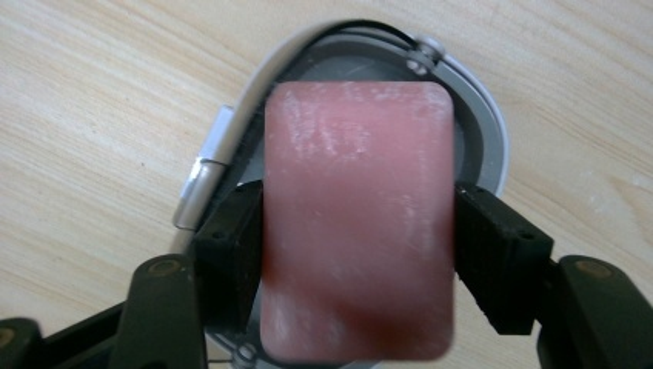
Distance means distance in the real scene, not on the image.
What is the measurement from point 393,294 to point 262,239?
1.35 inches

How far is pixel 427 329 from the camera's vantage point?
77 mm

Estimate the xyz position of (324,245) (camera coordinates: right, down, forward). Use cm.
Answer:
(0.0, 1.4, 7.7)

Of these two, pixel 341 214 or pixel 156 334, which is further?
pixel 341 214

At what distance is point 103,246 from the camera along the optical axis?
16.4 centimetres

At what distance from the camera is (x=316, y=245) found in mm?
77

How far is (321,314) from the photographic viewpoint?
3.04 inches

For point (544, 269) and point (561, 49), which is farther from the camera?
point (561, 49)

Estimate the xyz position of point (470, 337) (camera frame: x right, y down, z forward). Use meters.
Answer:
(0.077, 0.080, 0.175)

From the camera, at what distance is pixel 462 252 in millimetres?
85

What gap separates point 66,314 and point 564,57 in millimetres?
270

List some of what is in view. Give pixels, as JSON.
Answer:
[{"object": "grey oval soap dish", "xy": [493, 137]}]

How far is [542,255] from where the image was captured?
6.8 cm

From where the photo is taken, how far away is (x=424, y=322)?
0.077m

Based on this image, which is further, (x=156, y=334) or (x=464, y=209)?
(x=464, y=209)

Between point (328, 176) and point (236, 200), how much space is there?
2.5cm

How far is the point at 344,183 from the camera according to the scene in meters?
0.077

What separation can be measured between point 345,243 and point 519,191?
11.8 centimetres
